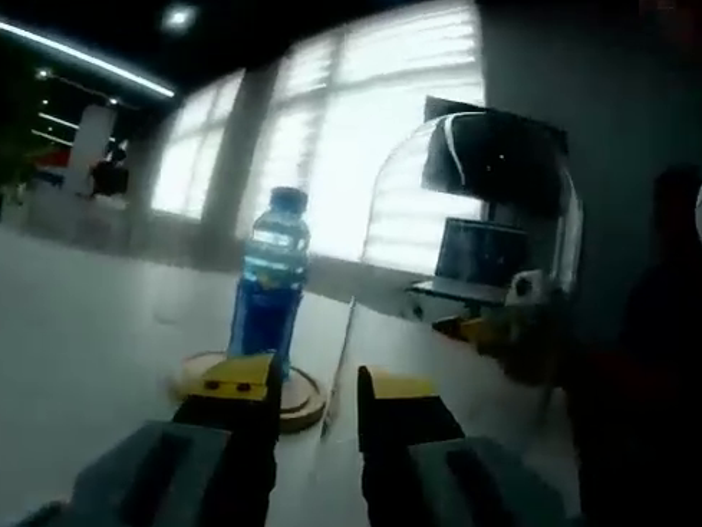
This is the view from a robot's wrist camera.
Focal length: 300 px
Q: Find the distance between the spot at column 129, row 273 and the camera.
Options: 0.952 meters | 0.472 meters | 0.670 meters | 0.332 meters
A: 0.670 meters
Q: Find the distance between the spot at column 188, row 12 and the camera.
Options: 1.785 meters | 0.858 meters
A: 1.785 meters
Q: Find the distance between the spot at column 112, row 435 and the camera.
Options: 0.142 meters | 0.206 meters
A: 0.142 meters
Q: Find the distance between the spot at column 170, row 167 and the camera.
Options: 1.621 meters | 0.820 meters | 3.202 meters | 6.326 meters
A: 3.202 meters
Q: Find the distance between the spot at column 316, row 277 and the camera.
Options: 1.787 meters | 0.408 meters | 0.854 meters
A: 1.787 meters
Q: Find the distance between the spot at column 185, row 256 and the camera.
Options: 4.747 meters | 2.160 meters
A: 2.160 meters
